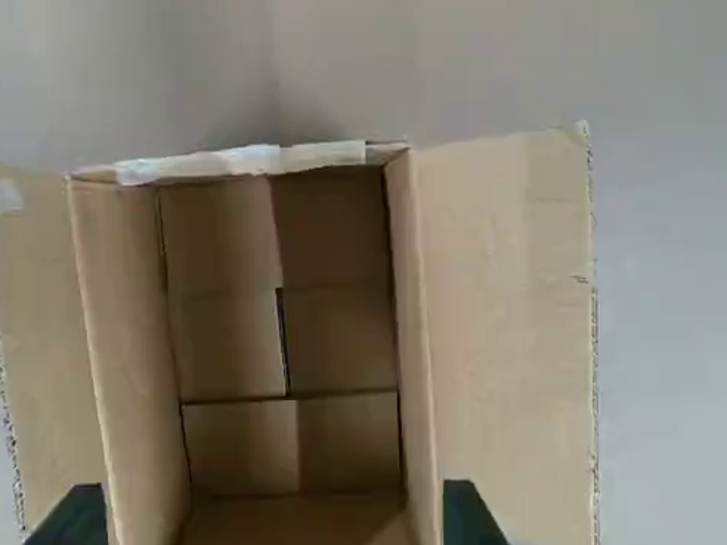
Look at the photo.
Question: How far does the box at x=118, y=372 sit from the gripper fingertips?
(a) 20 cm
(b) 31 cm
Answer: b

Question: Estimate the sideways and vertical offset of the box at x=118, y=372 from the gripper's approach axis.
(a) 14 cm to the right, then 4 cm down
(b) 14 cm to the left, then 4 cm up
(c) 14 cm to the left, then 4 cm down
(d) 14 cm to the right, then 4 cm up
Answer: c

